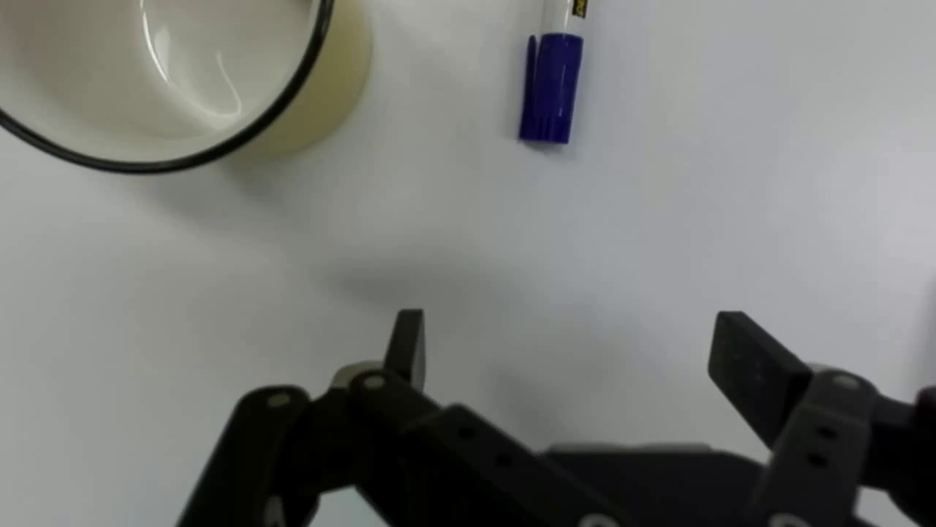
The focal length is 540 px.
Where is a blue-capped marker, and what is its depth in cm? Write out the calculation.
Position in the image: (553, 61)
Opposite edges: (527, 67), (578, 72)
Apparent span = √((578 − 527)² + (72 − 67)²) = 51 px
Physical span ≈ 2.0 cm
Depth = focal length × physical span ÷ apparent span = 540 × 2.0 ÷ 51 = 21.2 cm
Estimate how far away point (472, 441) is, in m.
0.089
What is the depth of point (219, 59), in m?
0.202
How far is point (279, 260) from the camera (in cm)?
21.9
